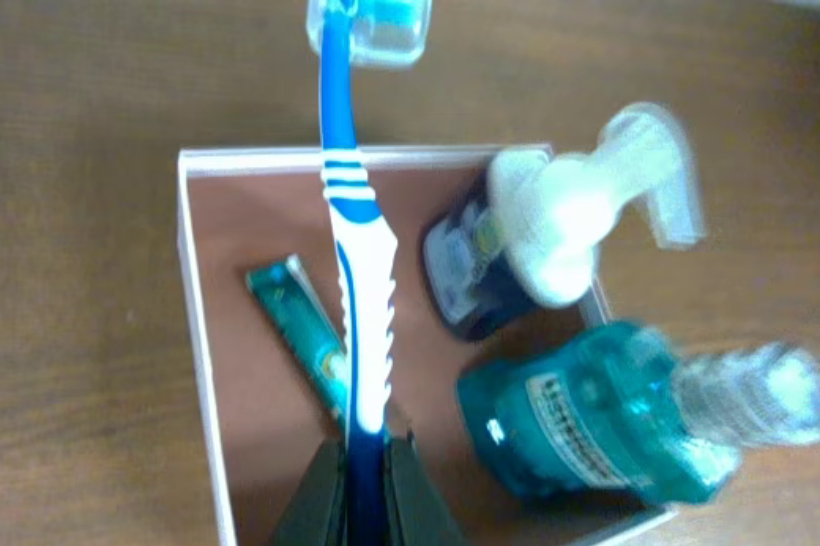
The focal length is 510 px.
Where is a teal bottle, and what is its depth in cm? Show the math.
Pixel: (609, 415)
Endpoints: (642, 499), (648, 327)
Span in the image = sqrt((648 - 642)^2 + (499 - 327)^2) = 172 px
True span: about 7.4 cm
Distance = focal length * true span / span in the image = 510 * 7.4 / 172 = 21.9 cm
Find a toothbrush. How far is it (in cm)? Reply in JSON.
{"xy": [363, 235], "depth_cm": 9.1}
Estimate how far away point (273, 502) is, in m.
0.261
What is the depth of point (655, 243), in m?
0.416
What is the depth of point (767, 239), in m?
0.468
